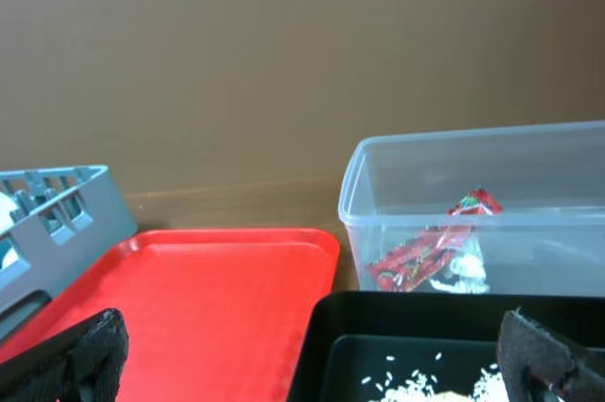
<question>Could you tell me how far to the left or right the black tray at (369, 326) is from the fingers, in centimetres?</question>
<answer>4.7 cm right.</answer>
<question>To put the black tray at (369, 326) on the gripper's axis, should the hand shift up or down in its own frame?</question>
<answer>Down.</answer>
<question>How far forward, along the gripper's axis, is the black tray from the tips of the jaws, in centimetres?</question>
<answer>Around 17.1 cm.</answer>
